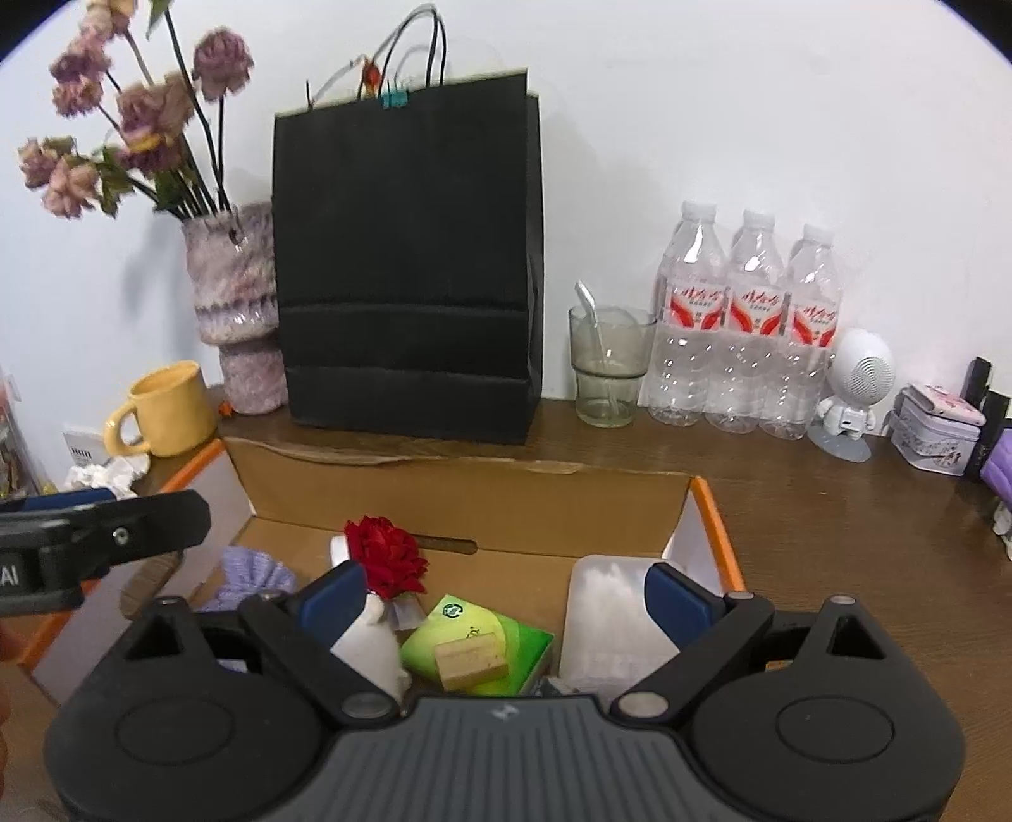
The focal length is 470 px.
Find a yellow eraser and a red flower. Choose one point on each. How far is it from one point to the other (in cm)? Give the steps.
Yellow eraser: at (465, 663), depth ≈ 20.1 cm
Red flower: at (384, 549), depth ≈ 25.9 cm
Offset in the image plane ≈ 6.6 cm
Depth offset = 25.9 - 20.1 = 5.8 cm
Straight-line distance = √(offset in the image plane² + depth offset²) = √(6.6² + 5.8²) = 8.8 cm
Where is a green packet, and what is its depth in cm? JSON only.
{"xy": [455, 618], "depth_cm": 23.8}
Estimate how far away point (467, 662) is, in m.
0.201
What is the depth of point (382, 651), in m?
0.195
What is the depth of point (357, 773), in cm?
4.2
